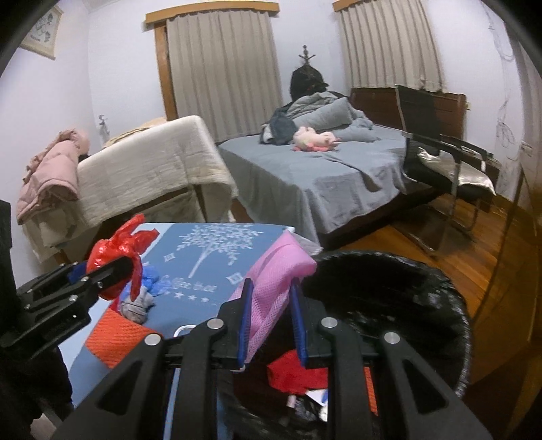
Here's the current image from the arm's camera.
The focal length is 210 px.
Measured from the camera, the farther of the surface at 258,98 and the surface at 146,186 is the surface at 258,98.
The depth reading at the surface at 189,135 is 67.8 centimetres.
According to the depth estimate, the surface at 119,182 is 63.6 centimetres from the camera.
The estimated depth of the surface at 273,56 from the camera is 218.0 centimetres.
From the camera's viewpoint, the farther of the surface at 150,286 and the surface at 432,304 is the surface at 150,286.
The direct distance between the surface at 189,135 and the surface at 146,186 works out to 25.7 centimetres.
